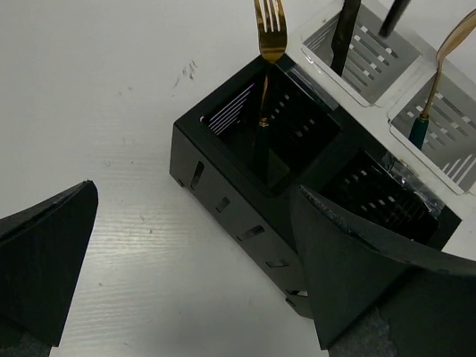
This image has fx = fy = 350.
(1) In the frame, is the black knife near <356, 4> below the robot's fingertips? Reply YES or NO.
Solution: NO.
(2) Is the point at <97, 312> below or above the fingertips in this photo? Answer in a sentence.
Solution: The point at <97, 312> appears below the fingertips in the photo.
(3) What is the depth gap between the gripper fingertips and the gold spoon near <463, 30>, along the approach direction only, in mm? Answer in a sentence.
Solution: The approach-axis offset between the TCP and the gold spoon near <463, 30> is 150 mm.
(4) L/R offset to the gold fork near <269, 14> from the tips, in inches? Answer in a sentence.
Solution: I need to move sideways to line up with the gold fork near <269, 14>, and the move is 2.0 in to the right.
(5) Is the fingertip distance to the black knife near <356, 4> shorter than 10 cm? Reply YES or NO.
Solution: NO.
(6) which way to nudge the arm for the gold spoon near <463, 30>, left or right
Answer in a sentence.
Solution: Relative to the gripper, the gold spoon near <463, 30> is on the right.
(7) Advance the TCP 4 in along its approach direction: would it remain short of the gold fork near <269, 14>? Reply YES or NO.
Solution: YES.
